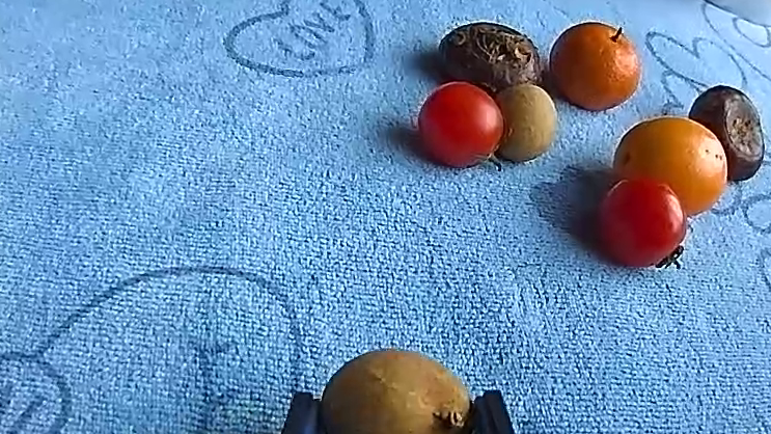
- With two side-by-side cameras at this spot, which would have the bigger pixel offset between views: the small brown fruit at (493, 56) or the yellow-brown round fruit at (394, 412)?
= the yellow-brown round fruit
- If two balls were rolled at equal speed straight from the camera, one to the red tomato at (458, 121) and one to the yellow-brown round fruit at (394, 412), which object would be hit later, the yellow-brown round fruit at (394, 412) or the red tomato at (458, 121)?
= the red tomato
